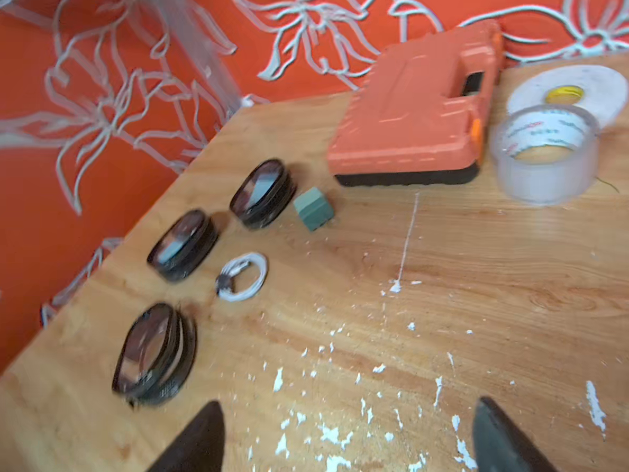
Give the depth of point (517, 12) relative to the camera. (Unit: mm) 456 millimeters
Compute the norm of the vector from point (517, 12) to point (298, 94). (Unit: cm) 46 centimeters
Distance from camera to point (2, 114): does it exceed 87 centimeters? No
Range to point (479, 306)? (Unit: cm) 30 centimeters
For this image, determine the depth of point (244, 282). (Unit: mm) 466 millimeters
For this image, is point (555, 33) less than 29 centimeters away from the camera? No
